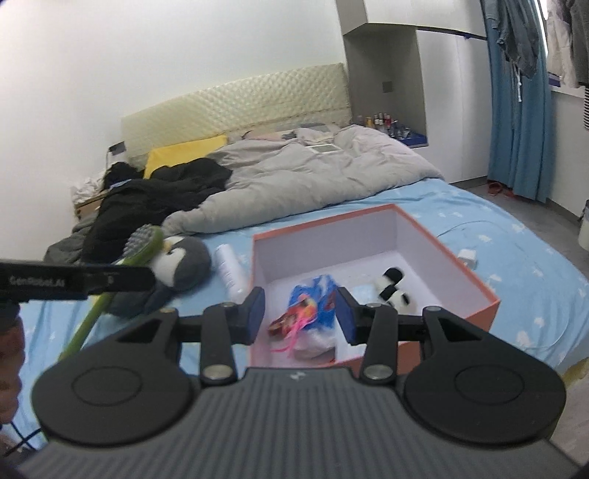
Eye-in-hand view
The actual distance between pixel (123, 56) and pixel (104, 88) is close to 0.3 meters.
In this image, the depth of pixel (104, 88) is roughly 1.6 meters.
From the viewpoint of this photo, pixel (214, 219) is 0.8 meters away.
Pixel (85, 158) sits 1.7 meters from the camera.
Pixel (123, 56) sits 1.6 meters from the camera.
